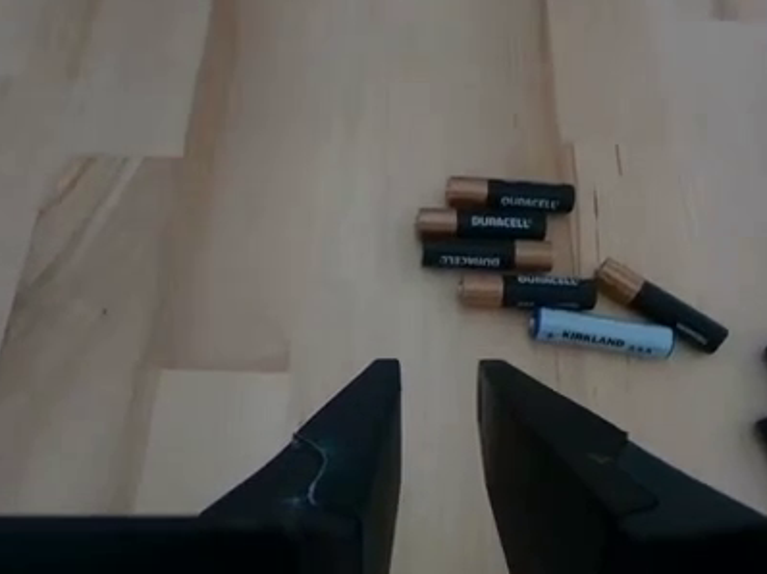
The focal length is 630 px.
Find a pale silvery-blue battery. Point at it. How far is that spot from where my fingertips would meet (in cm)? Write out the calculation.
Where the fingertips would meet: at (433, 387), depth ≈ 10.9 cm
Pale silvery-blue battery: at (557, 326), depth ≈ 19.4 cm
Forward = object depth - fingertip depth = 19.4 - 10.9 = 8.5 cm
Right of the fingertips ≈ 4.6 cm
Down from the fingertips ≈ -0.4 cm
Straight-line distance = √(forward² + right² + down²) = √(8.5² + 4.6² + (-0.4)²) = 9.7 cm
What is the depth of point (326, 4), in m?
0.259
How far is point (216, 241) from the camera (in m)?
0.214
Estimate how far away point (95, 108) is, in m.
0.235
